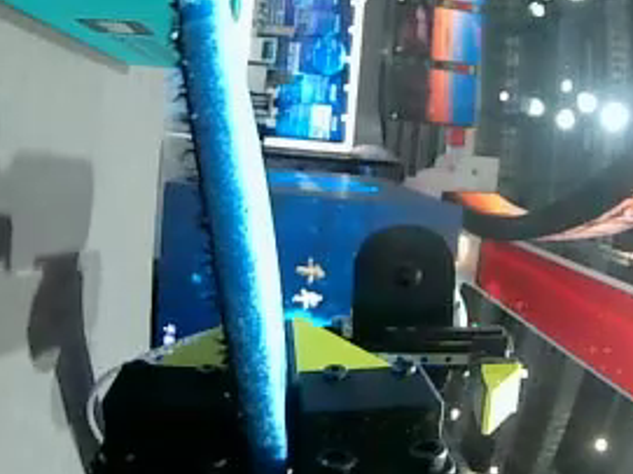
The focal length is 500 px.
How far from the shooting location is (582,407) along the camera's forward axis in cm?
490.6

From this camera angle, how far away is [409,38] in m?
6.264

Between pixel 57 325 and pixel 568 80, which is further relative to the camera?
pixel 568 80

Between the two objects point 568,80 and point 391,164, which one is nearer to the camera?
point 568,80

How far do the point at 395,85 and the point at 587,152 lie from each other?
9.096 ft

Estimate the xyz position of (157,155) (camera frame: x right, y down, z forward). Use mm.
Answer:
(-283, -140, 841)

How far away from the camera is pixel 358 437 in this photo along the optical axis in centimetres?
6.8

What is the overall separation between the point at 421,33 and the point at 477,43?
820 millimetres

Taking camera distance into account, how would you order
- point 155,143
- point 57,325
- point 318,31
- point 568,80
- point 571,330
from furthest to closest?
point 318,31 → point 568,80 → point 571,330 → point 155,143 → point 57,325

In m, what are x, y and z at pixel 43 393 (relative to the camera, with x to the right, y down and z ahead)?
(-0.267, 0.170, 0.426)

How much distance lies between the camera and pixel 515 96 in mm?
6255

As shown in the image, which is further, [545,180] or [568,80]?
[545,180]

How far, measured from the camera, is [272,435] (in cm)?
7.0

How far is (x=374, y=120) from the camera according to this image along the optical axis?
6640 millimetres

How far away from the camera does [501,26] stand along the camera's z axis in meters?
6.090

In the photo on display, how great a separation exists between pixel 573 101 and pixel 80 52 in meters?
5.917

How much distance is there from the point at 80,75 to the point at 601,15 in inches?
231.45

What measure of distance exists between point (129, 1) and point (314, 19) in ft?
21.545

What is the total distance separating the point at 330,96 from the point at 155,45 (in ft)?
20.868

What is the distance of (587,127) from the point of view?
4.960m

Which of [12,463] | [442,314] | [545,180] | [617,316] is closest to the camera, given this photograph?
[442,314]

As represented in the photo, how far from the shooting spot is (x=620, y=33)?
14.215 ft

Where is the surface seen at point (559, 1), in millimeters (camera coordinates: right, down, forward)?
(3119, -2806, 5156)
